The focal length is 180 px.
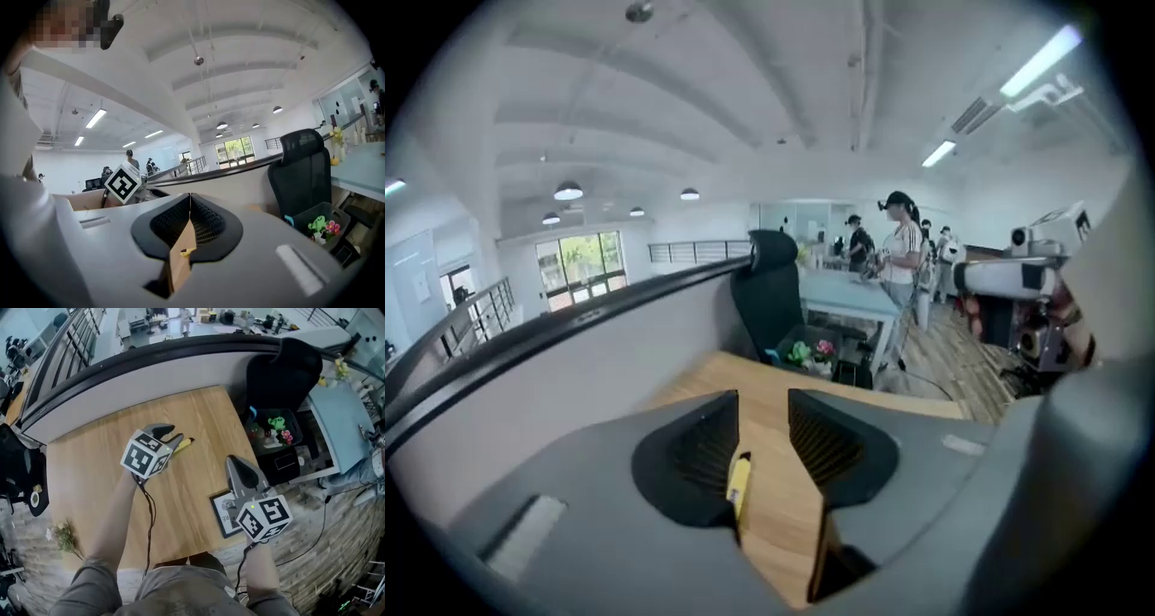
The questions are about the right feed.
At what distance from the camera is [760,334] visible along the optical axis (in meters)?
0.727

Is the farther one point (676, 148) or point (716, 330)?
point (676, 148)

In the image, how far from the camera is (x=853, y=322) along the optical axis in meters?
2.502

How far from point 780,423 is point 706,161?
22.031 ft

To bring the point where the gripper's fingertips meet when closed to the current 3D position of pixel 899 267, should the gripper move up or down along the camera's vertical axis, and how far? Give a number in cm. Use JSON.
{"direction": "up", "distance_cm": 38.4}

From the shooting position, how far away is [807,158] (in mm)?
4149

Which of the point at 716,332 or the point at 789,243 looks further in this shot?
the point at 789,243

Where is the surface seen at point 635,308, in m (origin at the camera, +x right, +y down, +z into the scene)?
(-0.307, 0.005, 0.377)

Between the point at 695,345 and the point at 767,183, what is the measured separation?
18.727 ft

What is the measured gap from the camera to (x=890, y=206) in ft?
4.068

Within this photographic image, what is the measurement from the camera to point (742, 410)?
40.9 cm

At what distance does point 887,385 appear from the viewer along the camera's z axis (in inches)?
54.39

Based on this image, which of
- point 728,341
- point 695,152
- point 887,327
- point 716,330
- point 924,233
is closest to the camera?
point 716,330

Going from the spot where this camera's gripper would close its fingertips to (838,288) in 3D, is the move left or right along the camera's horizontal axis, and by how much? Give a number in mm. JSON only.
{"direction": "right", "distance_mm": 565}

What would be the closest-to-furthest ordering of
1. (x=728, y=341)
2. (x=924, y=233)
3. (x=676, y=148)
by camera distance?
(x=728, y=341) < (x=924, y=233) < (x=676, y=148)

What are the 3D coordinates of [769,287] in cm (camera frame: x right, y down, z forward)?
(1.6, -8.5, 78.8)

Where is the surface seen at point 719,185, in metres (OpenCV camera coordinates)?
(-1.487, -3.936, 5.202)

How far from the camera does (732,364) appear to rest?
578 mm

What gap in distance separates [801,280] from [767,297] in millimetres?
791

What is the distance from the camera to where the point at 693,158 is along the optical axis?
4318 millimetres

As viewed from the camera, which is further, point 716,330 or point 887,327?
point 887,327

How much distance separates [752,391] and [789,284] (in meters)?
0.595

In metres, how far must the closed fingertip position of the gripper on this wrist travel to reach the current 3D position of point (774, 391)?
0.403

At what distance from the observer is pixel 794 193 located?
473.3 cm

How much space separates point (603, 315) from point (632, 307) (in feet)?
0.234

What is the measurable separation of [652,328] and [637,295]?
9.3 centimetres

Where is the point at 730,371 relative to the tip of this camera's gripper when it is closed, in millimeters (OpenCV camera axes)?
(-117, 150, 436)
